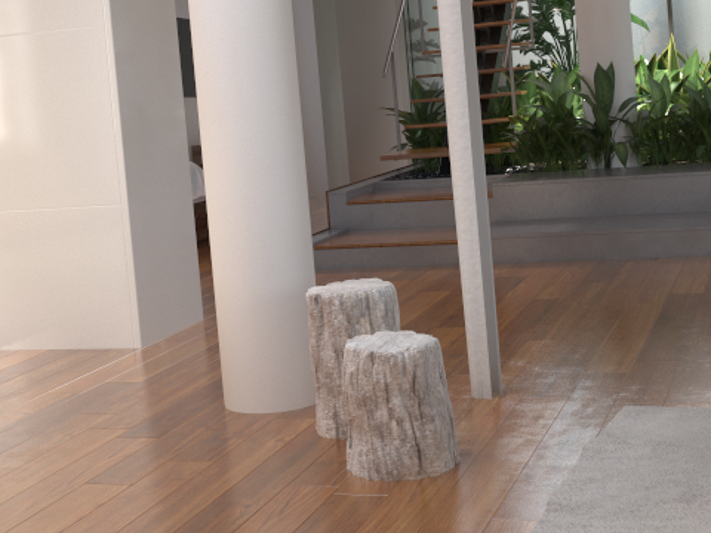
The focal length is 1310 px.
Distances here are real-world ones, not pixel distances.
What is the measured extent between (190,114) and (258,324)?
26.9 ft

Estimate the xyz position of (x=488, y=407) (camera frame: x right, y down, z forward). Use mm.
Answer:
(398, 422, 4013)

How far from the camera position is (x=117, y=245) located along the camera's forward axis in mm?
5369

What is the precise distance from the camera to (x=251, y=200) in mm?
4076

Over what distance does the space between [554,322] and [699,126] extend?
2.84 meters

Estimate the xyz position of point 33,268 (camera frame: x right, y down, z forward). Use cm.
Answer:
(-135, 1, 551)

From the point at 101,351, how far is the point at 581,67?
381 cm

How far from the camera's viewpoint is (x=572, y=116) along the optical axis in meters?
7.93

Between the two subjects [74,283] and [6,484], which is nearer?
[6,484]

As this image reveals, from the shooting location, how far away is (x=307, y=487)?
338cm

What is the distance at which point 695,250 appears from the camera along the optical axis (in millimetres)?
6598

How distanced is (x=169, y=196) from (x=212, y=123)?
1639mm

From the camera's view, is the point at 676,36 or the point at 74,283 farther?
the point at 676,36

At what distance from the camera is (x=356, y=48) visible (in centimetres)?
1292

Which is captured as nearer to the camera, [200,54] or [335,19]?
[200,54]

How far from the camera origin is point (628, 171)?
753 centimetres

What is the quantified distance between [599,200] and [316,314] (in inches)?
151

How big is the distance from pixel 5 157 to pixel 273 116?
1867mm

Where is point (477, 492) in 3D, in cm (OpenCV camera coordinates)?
(29, 54, 323)

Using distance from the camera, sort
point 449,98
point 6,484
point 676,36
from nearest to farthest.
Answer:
point 6,484, point 449,98, point 676,36

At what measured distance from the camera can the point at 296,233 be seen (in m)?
4.15

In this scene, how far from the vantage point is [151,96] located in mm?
5538

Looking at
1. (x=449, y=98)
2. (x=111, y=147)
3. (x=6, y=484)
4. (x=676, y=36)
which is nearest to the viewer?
(x=6, y=484)
